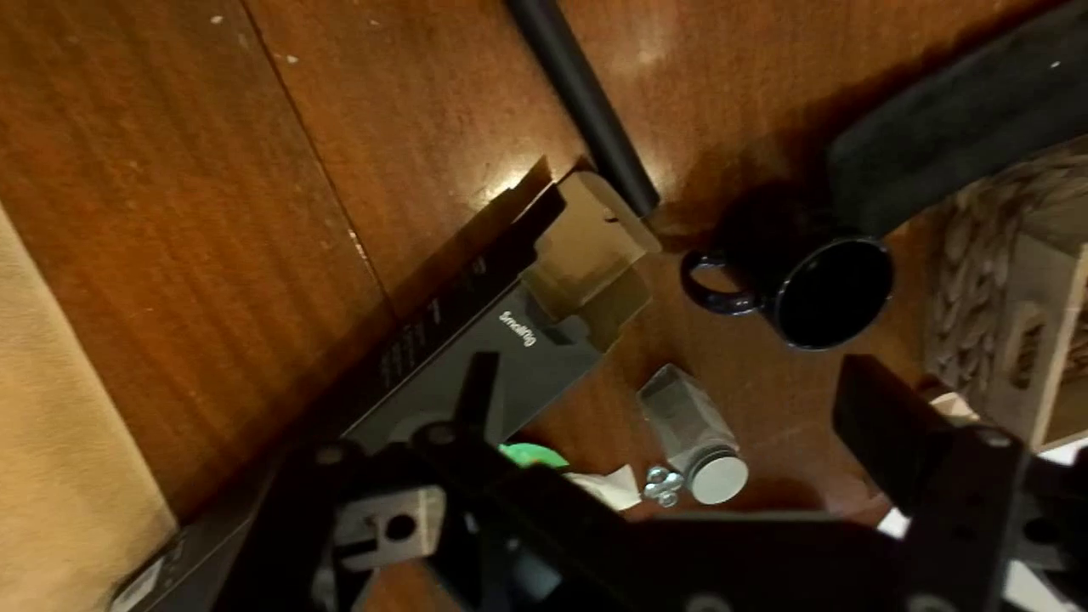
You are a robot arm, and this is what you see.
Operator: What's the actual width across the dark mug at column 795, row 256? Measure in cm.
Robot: 12 centimeters.
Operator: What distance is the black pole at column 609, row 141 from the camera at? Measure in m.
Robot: 0.37 meters.
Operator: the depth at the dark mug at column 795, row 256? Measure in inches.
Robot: 15 inches.
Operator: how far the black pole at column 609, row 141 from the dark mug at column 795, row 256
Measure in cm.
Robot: 13 centimeters.
